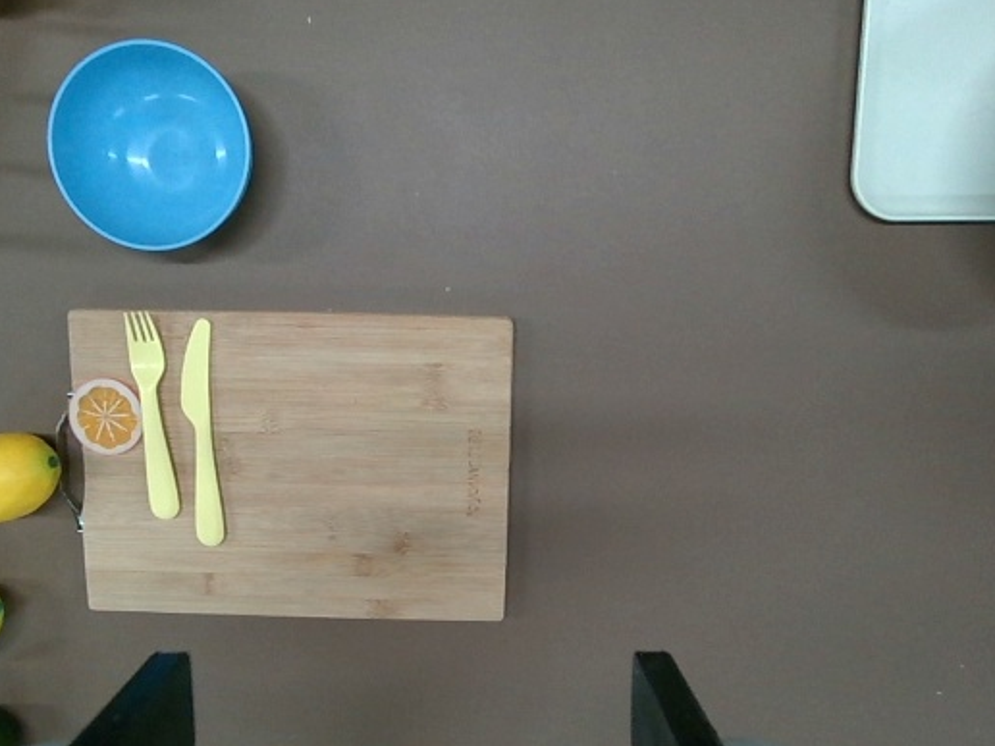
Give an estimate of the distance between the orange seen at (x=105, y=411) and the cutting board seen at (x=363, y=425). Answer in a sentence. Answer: As the crow flies, the orange seen at (x=105, y=411) to the cutting board seen at (x=363, y=425) is 7.6in.
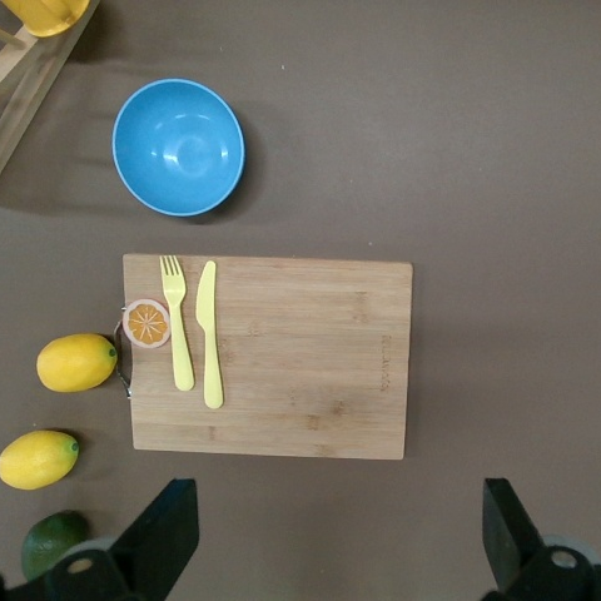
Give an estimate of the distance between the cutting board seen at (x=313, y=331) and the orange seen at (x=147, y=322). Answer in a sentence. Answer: As the crow flies, the cutting board seen at (x=313, y=331) to the orange seen at (x=147, y=322) is 7.5in.
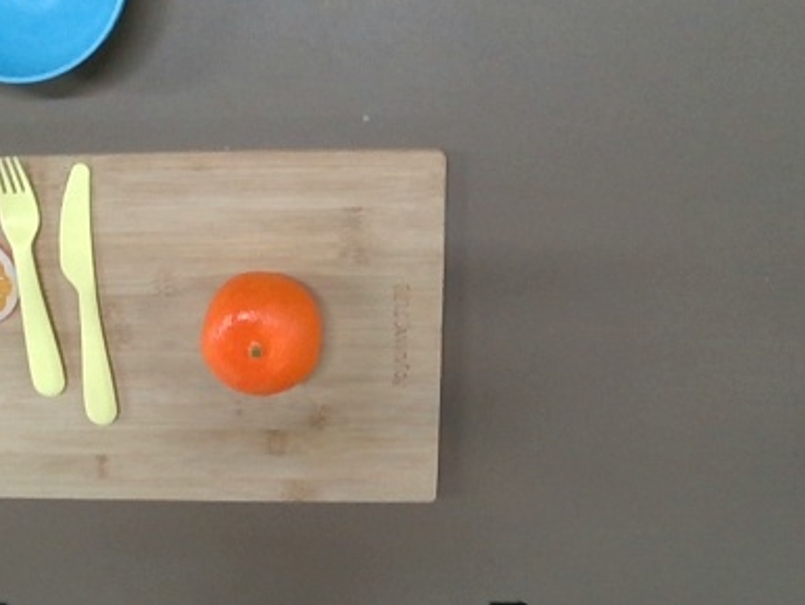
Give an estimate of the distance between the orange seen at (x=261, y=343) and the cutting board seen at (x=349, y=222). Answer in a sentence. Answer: As the crow flies, the orange seen at (x=261, y=343) to the cutting board seen at (x=349, y=222) is 3.9in.
